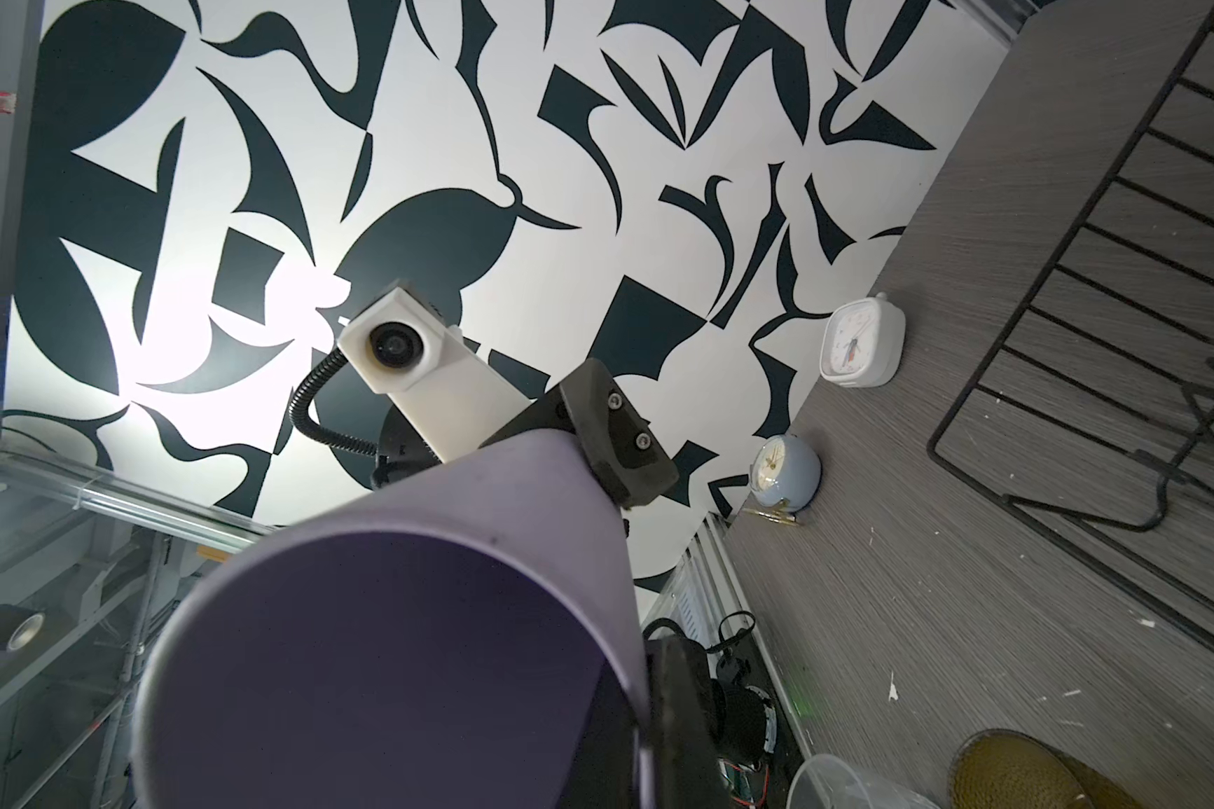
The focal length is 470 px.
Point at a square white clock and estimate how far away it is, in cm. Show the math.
Pixel: (866, 326)
Opposite edges: (856, 387), (870, 297)
Size in the image = sqrt((870 - 856)^2 + (387 - 297)^2) = 91 px
True size ≈ 9.6 cm
Depth = focal length * true size / size in the image = 470 * 9.6 / 91 = 49.6 cm
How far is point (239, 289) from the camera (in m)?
0.584
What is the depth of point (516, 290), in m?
0.627
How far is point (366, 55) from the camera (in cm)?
52.5
